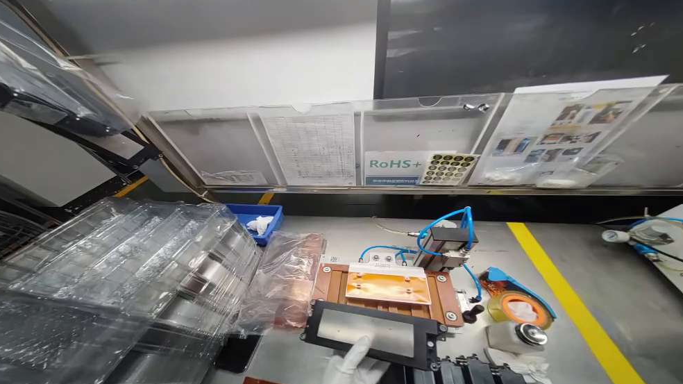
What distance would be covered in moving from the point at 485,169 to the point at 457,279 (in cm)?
36.1

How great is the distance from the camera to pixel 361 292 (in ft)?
1.45

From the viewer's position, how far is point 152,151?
0.55 meters

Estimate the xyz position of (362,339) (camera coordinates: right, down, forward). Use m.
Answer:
(0.033, 0.301, 0.323)

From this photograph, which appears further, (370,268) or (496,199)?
(496,199)

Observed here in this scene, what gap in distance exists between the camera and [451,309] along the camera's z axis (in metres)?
0.43

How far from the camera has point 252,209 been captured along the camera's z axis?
77.6 cm

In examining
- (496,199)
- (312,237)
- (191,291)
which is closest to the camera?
(191,291)

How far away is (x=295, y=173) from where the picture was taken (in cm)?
63.2

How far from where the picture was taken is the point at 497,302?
49.8cm

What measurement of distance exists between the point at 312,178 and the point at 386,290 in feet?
1.38

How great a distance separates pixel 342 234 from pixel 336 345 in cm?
41.4

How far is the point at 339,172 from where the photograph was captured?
613mm

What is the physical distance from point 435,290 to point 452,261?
9.1cm

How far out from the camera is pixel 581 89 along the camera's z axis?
1.327 feet

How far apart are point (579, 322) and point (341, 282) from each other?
0.54m

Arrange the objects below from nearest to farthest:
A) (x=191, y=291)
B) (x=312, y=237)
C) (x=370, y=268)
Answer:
(x=191, y=291)
(x=370, y=268)
(x=312, y=237)

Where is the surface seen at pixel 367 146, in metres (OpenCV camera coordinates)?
(0.062, -0.145, 0.546)

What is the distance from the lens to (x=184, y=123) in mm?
534

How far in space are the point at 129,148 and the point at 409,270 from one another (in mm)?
725

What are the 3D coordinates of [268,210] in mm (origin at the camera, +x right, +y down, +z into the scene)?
(-255, 88, 756)

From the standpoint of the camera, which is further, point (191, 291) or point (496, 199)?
point (496, 199)
